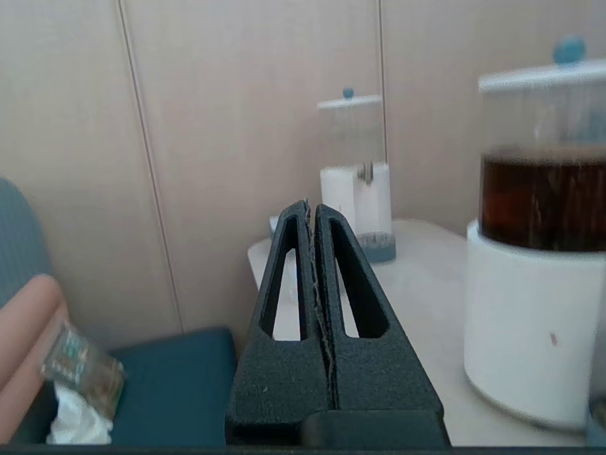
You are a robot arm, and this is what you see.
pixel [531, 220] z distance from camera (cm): 51.0
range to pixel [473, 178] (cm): 163.8
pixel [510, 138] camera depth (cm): 51.9
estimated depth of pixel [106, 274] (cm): 142.4
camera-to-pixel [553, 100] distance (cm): 47.8
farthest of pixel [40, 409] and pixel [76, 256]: pixel [76, 256]
